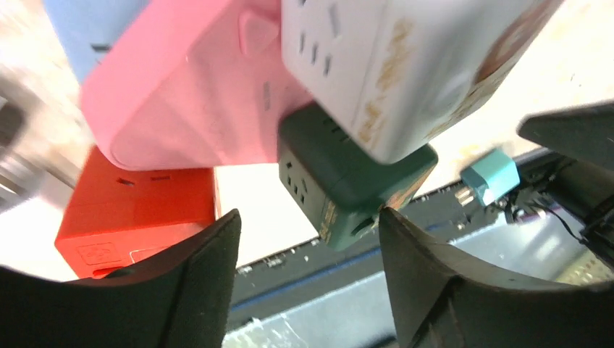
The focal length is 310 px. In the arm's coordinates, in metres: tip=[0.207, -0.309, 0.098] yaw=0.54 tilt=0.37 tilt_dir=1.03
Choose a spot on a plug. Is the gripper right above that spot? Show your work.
Plug: at (342, 186)
Where the gripper would land: (312, 214)
Offset right in the image ≈ 0.010 m
Offset up in the image ≈ 0.023 m
Image right, in the arm's axes = (cos(yaw), sin(yaw)) = (cos(0.54), sin(0.54)) = (0.858, 0.514)
Image up, in the arm's axes = (-sin(yaw), cos(yaw)) = (-0.514, 0.858)
Move = offset right * image right + offset up * image up = 0.010 * (0.858, 0.514) + 0.023 * (-0.514, 0.858) = (-0.003, 0.025) m
Goal = tip + move = (0.207, -0.309) + (-0.003, 0.025) = (0.204, -0.284) m
Length of the move = sqrt((-0.003)^2 + 0.025^2) = 0.025 m
Lined up (within 0.02 m)? 0.025 >= 0.02, so no
